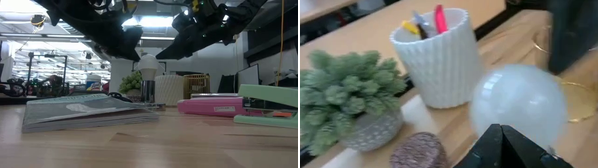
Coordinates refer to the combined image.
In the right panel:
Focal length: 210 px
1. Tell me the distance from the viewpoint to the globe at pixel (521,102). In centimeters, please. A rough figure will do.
11 centimeters
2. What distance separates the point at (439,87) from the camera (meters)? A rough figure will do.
0.32 meters
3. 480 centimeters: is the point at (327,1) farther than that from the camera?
no
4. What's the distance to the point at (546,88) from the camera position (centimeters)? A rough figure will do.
11 centimeters
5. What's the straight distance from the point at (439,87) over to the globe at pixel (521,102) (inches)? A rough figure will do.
8 inches
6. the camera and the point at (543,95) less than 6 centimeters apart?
no
